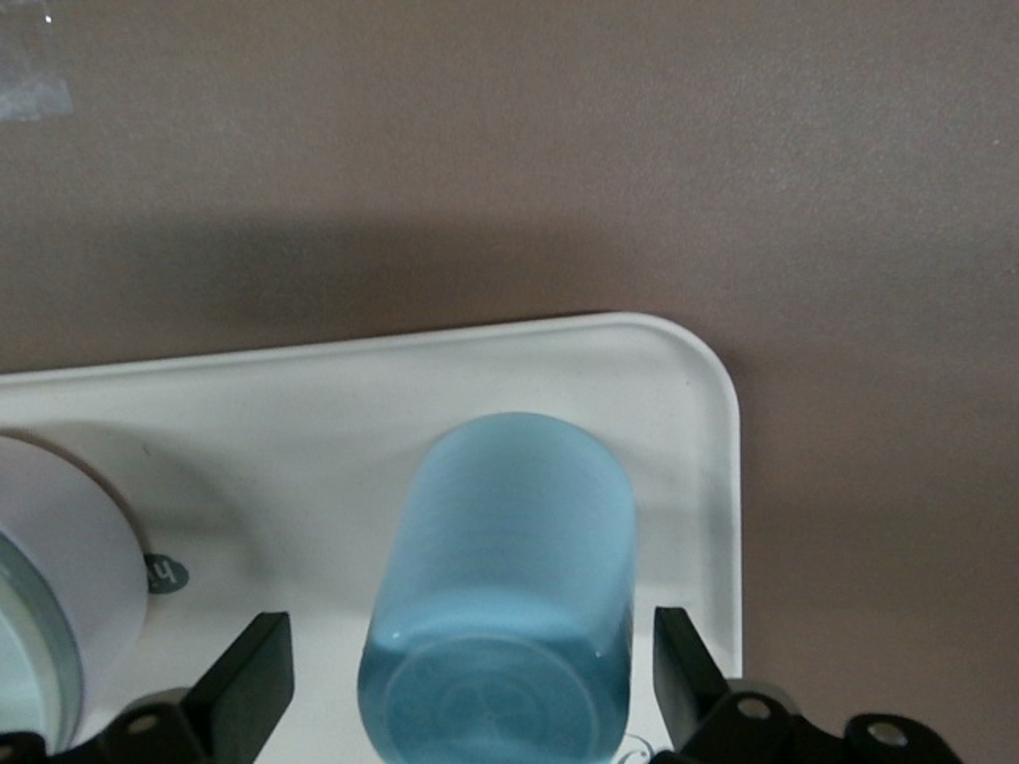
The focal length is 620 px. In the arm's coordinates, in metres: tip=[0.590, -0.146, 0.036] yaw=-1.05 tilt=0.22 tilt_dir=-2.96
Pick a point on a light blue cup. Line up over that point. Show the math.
Light blue cup: pixel (497, 656)
Going straight down, the gripper lands at: (475, 622)
Error right in the image ~ 0.010 m
Error up in the image ~ 0.024 m (measured in the arm's xy plane; from this camera angle, the point appears below the landing spot)
Image right, in the arm's axes = (cos(yaw), sin(yaw)) = (cos(-1.05), sin(-1.05)) = (0.498, -0.867)
Image up, in the arm's axes = (-sin(yaw), cos(yaw)) = (0.867, 0.498)
Move = error right * image right + error up * image up = 0.010 * (0.498, -0.867) + 0.024 * (0.867, 0.498) = (0.026, 0.003) m
New position = tip + move = (0.590, -0.146) + (0.026, 0.003) = (0.616, -0.143) m
Distance to move = sqrt(0.026**2 + 0.003**2) = 0.026 m
Already lined up (within 0.02 m)? 0.026 >= 0.02, so no
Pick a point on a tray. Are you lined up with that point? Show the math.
Tray: pixel (260, 465)
Going straight down, the gripper lands at: (475, 622)
Error right in the image ~ -0.076 m
Error up in the image ~ 0.025 m
Image right, in the arm's axes = (cos(yaw), sin(yaw)) = (cos(-1.05), sin(-1.05)) = (0.498, -0.867)
Image up, in the arm's axes = (-sin(yaw), cos(yaw)) = (0.867, 0.498)
Move = error right * image right + error up * image up = -0.076 * (0.498, -0.867) + 0.025 * (0.867, 0.498) = (-0.016, 0.078) m
New position = tip + move = (0.590, -0.146) + (-0.016, 0.078) = (0.574, -0.068) m
Distance to move = sqrt((-0.016)**2 + 0.078**2) = 0.080 m
Lined up (within 0.02 m)? 0.080 >= 0.02, so no
